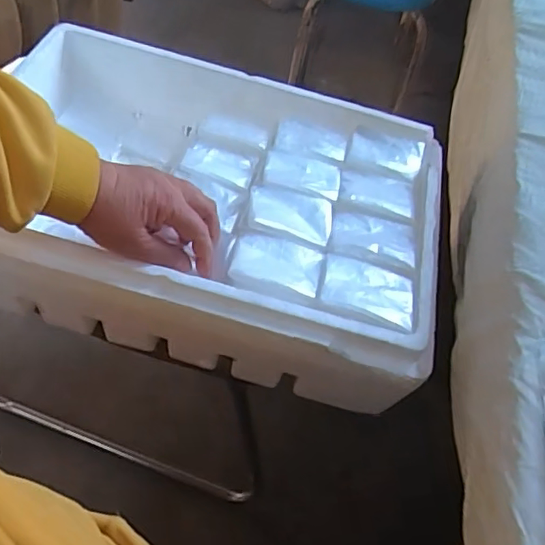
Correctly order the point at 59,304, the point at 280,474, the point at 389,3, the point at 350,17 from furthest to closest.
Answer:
the point at 350,17 > the point at 389,3 > the point at 280,474 > the point at 59,304

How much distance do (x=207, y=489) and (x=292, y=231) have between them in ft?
1.77

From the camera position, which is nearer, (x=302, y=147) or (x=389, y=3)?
(x=302, y=147)

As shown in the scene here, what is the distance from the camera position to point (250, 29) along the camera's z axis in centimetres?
165.3

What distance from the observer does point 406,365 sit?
465 mm

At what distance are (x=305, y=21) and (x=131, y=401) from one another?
32.46 inches

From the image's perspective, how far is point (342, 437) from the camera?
36.42 inches

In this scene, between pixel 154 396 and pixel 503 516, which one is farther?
pixel 154 396

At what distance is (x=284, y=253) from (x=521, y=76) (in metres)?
0.33

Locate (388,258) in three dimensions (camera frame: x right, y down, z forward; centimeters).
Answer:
(10.9, -1.3, 50.6)

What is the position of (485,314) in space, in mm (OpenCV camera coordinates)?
(174, 35, 442)

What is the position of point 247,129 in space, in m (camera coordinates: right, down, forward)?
(-0.028, -0.163, 0.618)

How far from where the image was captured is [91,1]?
683mm

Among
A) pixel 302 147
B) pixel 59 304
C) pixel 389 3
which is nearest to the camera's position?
pixel 59 304

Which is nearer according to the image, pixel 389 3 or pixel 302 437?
pixel 302 437

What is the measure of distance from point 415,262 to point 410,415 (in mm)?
465

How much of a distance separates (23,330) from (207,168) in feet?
1.93

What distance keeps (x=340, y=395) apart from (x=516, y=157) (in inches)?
11.16

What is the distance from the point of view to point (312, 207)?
546 mm

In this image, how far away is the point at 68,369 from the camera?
989 mm

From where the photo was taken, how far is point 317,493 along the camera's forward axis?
910 mm

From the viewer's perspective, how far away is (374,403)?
1.724 ft

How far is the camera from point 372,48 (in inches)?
60.65
